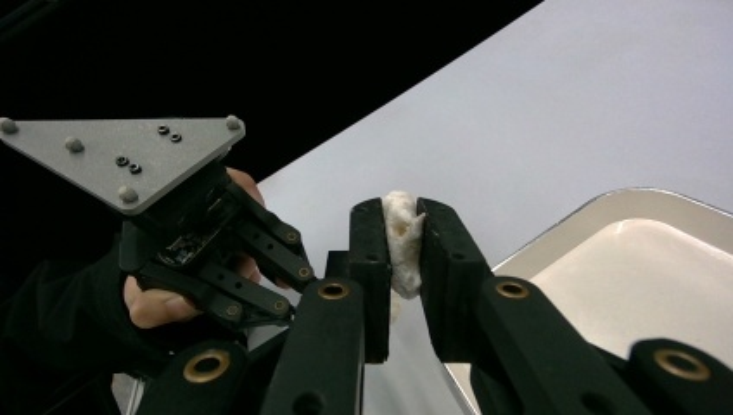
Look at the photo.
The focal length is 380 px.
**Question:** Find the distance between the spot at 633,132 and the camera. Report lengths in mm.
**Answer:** 263 mm.

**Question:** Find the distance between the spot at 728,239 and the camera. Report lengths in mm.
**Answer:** 175 mm.

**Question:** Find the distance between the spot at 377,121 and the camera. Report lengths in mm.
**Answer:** 471 mm.

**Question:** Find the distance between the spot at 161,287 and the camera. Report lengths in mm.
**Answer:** 186 mm.

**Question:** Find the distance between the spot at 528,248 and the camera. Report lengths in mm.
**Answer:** 212 mm.

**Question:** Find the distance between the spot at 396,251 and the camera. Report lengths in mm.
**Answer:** 101 mm.

